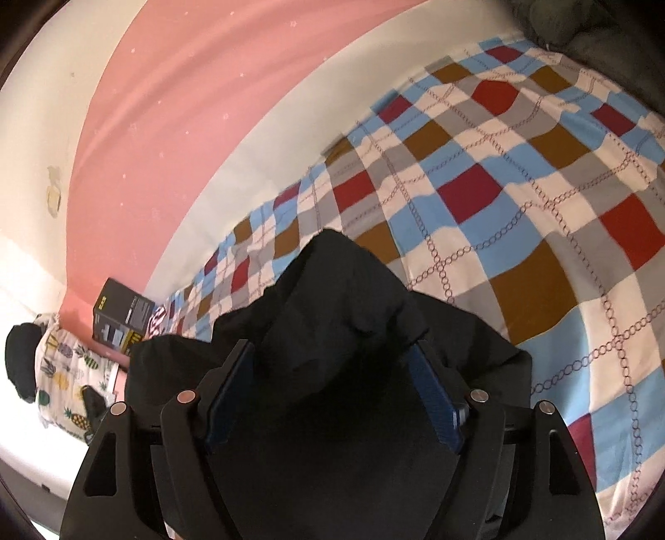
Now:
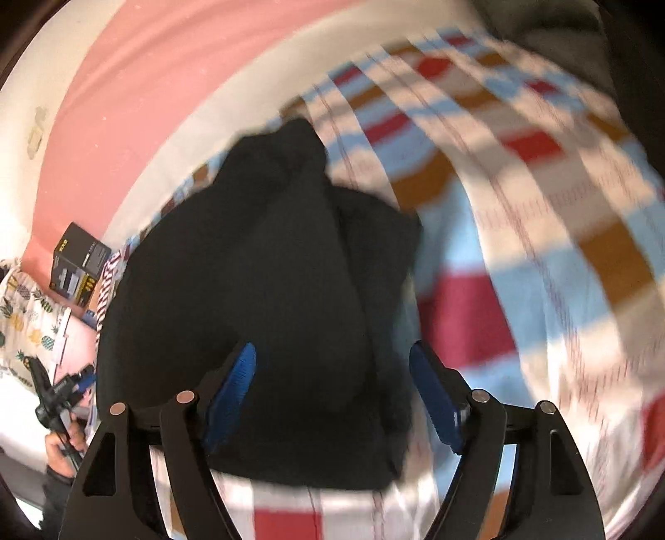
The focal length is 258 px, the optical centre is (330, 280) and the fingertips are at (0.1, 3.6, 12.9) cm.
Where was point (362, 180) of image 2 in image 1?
[456, 279]
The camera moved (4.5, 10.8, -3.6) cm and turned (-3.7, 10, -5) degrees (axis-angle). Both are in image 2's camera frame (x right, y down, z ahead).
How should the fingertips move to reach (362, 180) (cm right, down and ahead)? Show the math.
Same point in image 1: (456, 279)
Lens distortion: too large to triangulate
Estimated depth ≈ 29.1 cm
Right of the camera ≈ 3.8 cm
Down from the camera ≈ -12.1 cm
Offset = (right, down, depth) − fingertips = (3.8, -12.1, 29.1) − (0.1, 3.6, 12.9) = (3.7, -15.7, 16.2) cm
Between the fingers? no
